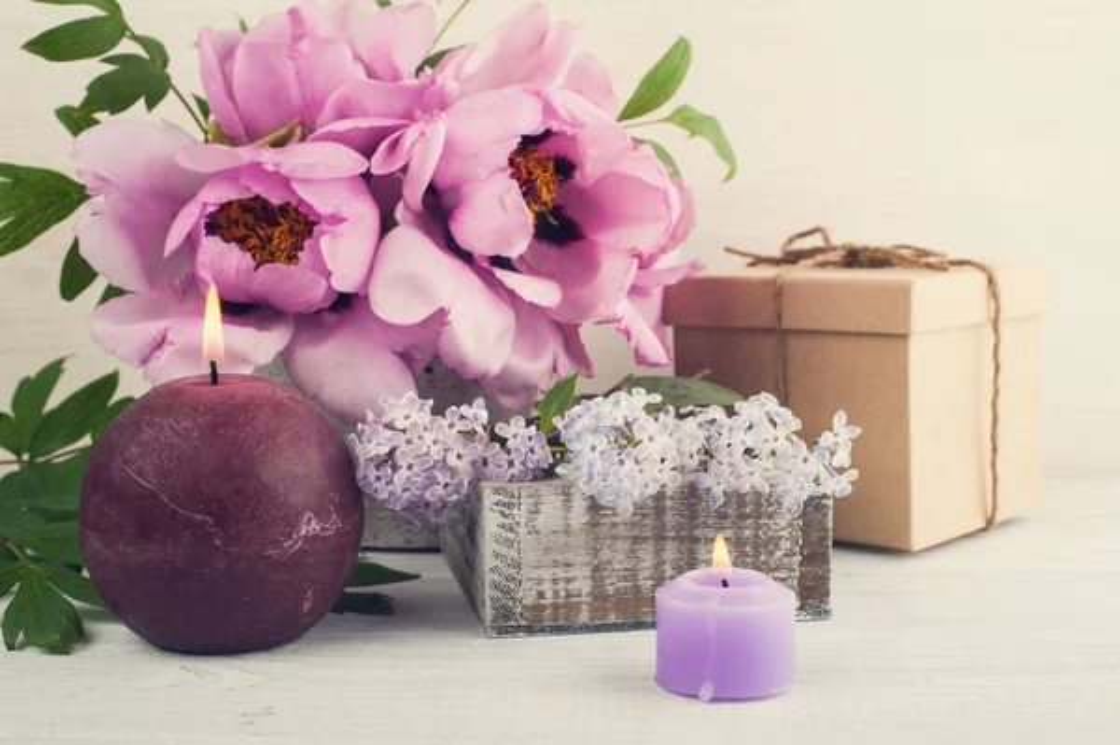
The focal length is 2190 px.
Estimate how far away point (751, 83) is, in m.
1.00
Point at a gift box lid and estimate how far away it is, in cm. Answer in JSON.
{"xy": [852, 299], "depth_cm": 83.4}
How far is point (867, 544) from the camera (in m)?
0.85
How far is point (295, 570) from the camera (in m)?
0.68
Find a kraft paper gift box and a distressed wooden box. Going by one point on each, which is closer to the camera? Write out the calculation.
Kraft paper gift box: pixel (889, 383), depth ≈ 83.0 cm
Distressed wooden box: pixel (620, 555), depth ≈ 72.2 cm
Compare the depths: 72.2 < 83.0
Answer: distressed wooden box
